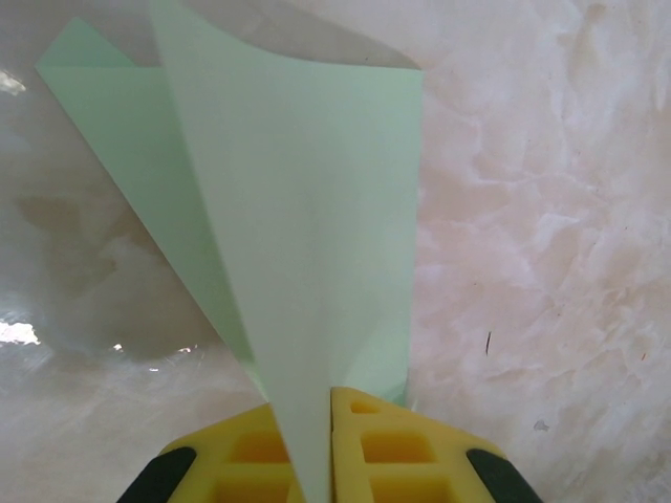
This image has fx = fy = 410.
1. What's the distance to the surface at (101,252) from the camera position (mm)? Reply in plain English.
Maybe 86 mm.
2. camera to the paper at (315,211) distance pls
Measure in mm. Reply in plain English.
I'd say 102 mm.
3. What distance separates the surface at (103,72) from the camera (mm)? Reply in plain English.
Looks like 75 mm.
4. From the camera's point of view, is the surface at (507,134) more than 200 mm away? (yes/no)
No.
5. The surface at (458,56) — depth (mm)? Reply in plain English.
Around 105 mm.
